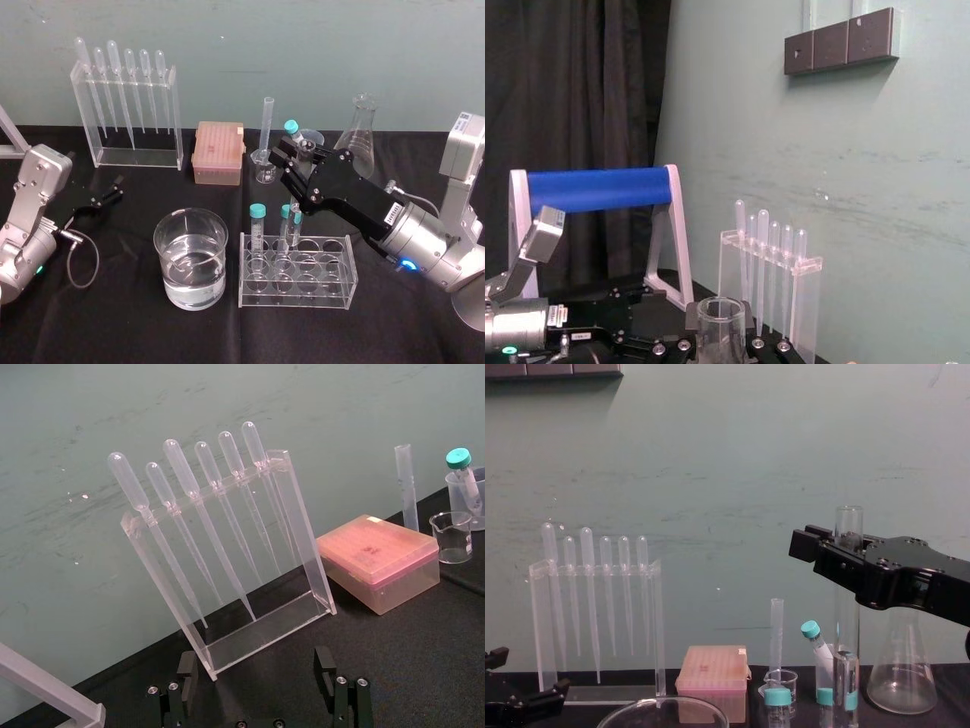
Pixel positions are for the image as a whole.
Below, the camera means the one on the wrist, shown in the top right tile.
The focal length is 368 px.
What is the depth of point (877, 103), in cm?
73.8
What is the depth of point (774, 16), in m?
0.957
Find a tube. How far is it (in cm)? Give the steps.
Pixel: (721, 340)
Opposite edges: (696, 341), (745, 341)
Span in pixels = 745 − 696 = 49 px
Real span ≈ 1.9 cm
Depth = focal length × real span / span in pixels = 368 × 1.9 / 49 = 14.3 cm
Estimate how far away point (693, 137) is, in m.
1.323
